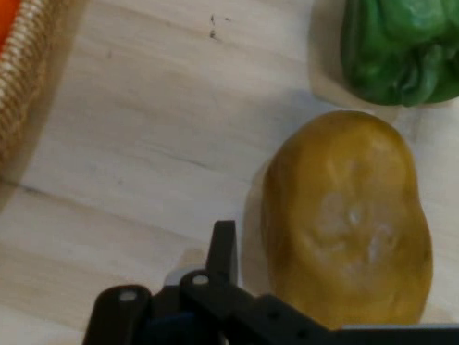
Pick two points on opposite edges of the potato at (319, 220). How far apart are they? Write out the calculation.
Actual size ≈ 6.2 cm
Opposite edges: (260, 224), (423, 214)
Size in the image = sqrt((423 - 260)^2 + (224 - 214)^2) = 163 px
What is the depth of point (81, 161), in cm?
24.6
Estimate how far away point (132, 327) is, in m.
0.109
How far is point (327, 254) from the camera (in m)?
0.189
